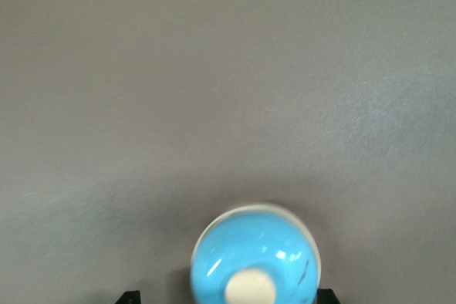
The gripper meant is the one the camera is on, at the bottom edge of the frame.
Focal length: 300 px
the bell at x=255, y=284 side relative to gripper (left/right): Right
